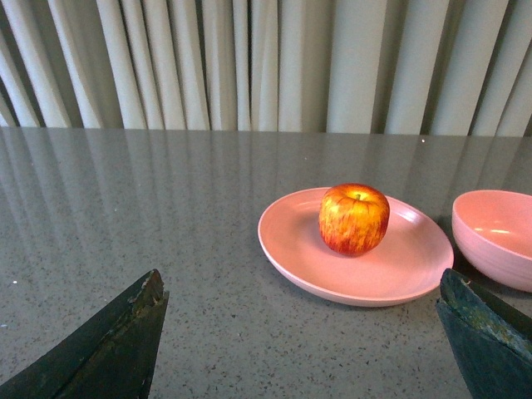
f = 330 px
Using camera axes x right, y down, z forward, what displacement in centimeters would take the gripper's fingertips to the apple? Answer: (7.3, -0.9, 20.5)
